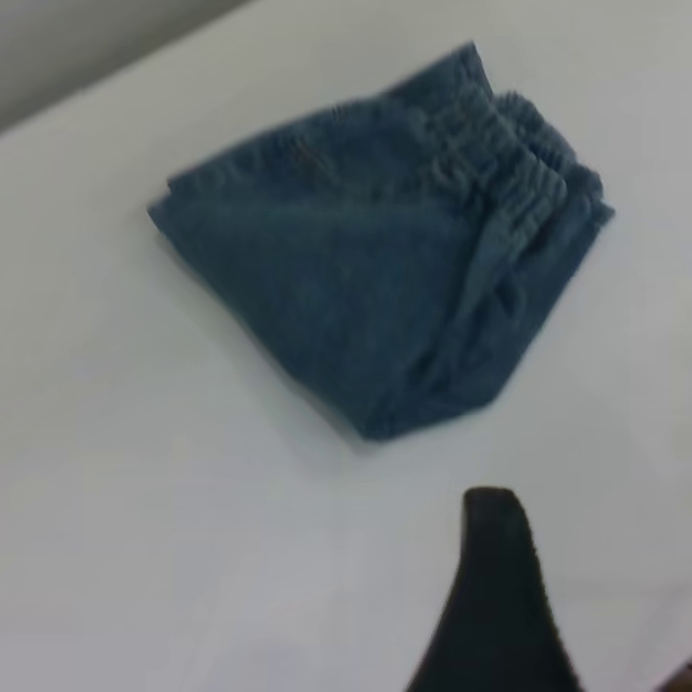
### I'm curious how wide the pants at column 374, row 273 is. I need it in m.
0.256

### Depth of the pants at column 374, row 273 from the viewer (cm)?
56.9

